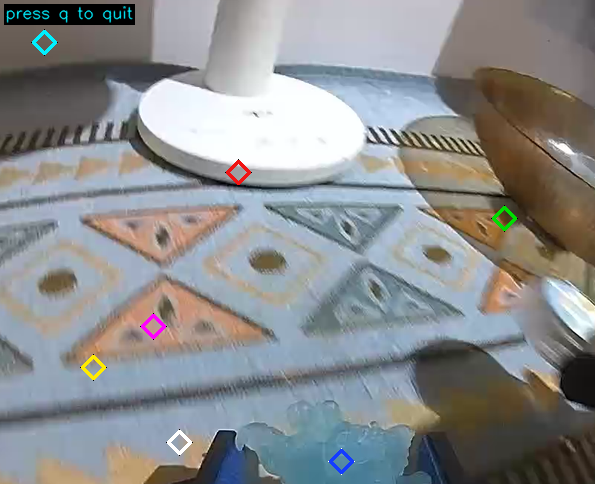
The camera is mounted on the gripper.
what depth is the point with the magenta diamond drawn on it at It's roughly 176 mm from the lens.
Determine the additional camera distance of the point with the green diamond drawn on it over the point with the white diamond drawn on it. Roughly 164 mm.
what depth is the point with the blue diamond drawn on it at The depth is 105 mm.
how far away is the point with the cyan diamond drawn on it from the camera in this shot Its depth is about 310 mm.
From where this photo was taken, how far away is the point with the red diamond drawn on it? I'd estimate 252 mm.
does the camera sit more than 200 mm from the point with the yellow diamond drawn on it No
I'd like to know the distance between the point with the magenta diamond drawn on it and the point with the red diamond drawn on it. Best guess: 108 mm.
